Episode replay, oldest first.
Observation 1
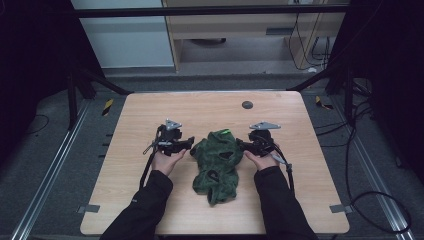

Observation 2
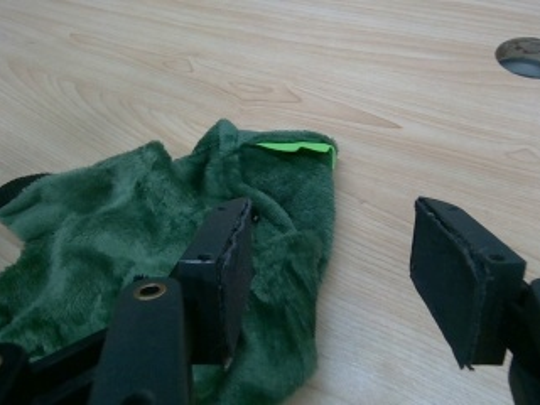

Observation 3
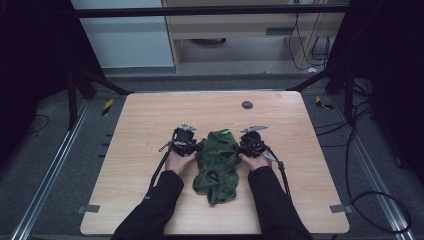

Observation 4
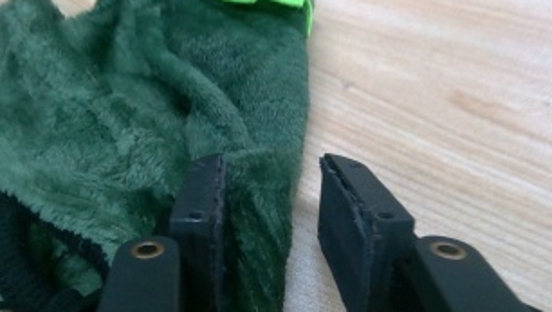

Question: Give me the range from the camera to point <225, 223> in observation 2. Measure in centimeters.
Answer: 8.9 cm.

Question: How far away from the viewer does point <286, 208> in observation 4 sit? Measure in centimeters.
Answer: 9.5 cm.

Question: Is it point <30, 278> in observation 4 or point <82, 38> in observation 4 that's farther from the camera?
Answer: Point <82, 38> in observation 4.

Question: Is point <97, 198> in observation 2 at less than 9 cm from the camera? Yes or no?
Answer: No.

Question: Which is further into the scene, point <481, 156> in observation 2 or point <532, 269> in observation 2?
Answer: Point <481, 156> in observation 2.

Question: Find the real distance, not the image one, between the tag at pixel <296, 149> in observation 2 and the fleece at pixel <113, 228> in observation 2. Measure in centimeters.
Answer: 10.1 cm.

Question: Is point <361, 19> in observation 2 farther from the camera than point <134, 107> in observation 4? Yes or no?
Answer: Yes.

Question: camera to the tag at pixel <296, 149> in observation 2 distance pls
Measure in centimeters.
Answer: 19.5 cm.

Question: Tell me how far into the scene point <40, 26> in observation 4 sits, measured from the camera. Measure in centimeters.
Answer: 12.7 cm.

